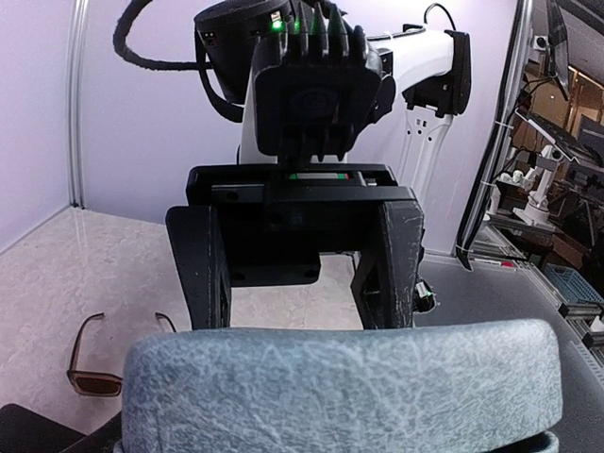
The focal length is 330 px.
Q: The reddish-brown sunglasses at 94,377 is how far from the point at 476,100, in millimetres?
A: 849mm.
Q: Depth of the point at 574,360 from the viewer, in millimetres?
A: 455mm.
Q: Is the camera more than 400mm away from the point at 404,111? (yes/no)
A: Yes.
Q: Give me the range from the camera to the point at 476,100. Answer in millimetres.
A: 650mm.
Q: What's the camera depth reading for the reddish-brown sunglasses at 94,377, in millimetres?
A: 291mm.
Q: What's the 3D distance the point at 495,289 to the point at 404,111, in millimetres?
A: 451mm.
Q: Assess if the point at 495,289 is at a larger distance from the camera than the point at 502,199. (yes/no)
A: No.
